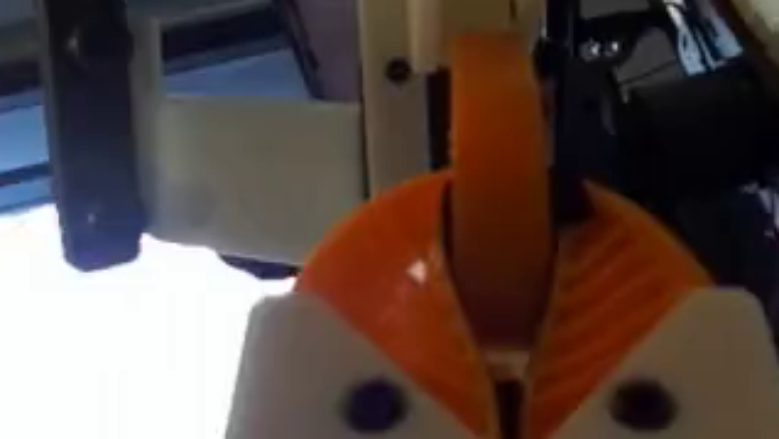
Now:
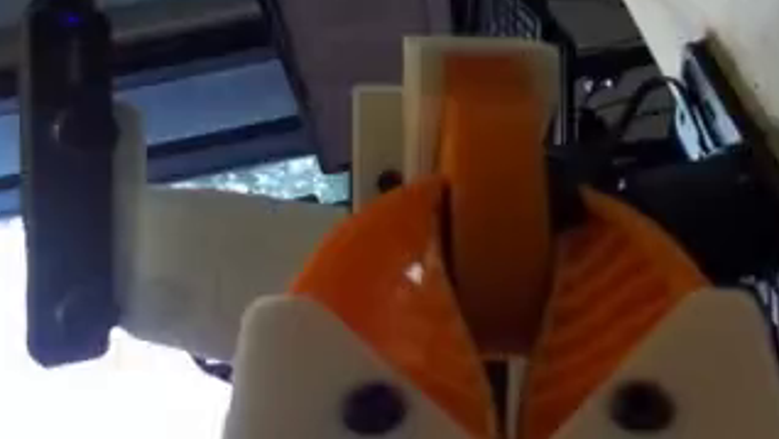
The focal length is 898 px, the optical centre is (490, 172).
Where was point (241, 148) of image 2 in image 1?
hidden
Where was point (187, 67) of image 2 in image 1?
[197, 59]
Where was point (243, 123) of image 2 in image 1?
hidden
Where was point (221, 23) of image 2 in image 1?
[230, 14]
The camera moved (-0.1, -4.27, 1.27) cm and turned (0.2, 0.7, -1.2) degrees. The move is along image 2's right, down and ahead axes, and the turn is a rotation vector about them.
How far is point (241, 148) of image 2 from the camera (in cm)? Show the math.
Match in image 1: hidden, so can't triangulate
Estimated depth ≈ 319.3 cm
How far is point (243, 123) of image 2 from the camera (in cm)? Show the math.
Match in image 1: hidden, so can't triangulate
Estimated depth ≈ 323.9 cm
